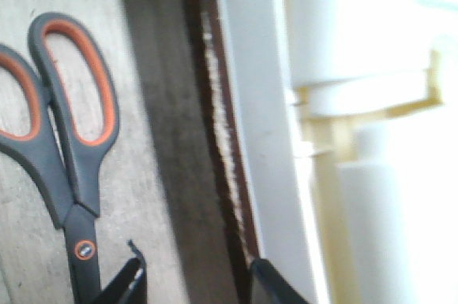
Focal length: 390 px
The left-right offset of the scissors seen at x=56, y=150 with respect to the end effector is 7.9 cm to the left.
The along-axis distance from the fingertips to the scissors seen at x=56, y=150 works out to 9.9 cm.
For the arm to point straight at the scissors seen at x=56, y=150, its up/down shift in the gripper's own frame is 1.4 cm up.
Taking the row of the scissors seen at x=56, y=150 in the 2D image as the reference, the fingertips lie below it.
